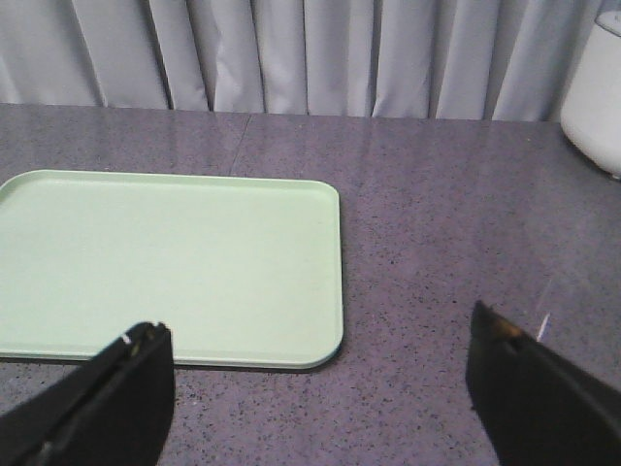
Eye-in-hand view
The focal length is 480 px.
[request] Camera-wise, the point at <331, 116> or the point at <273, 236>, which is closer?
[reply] The point at <273, 236>
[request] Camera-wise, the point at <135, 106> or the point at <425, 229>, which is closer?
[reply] The point at <425, 229>
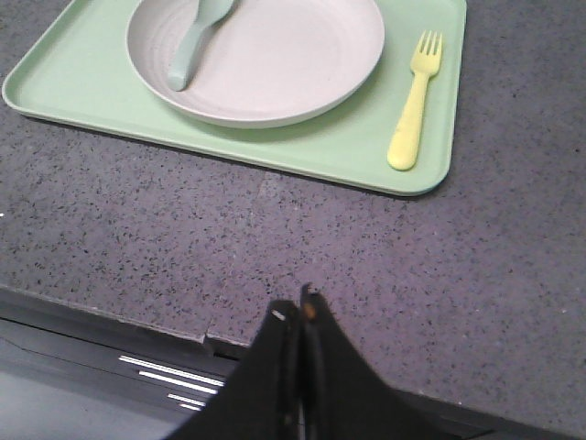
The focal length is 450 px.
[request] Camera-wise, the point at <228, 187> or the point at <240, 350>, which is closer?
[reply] The point at <240, 350>
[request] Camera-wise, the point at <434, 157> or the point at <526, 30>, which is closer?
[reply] The point at <434, 157>
